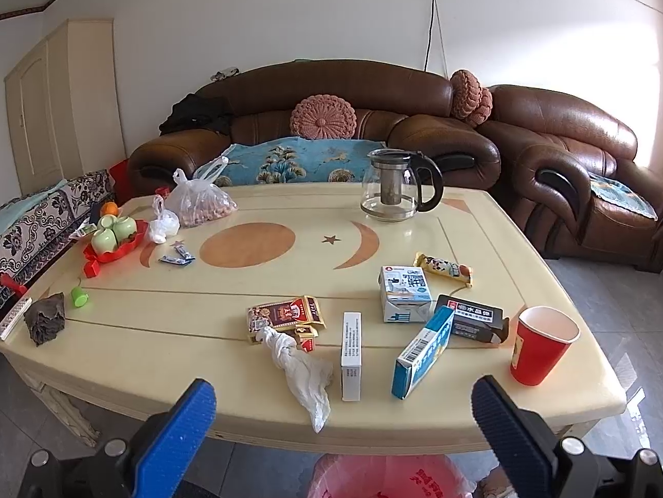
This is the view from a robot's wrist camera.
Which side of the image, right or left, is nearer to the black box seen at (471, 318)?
right

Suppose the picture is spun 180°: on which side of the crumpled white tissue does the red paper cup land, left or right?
left

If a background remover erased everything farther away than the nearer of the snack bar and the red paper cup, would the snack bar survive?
no

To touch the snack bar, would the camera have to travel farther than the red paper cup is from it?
yes

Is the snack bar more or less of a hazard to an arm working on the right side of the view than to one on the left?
more

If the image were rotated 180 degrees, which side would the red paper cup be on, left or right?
left

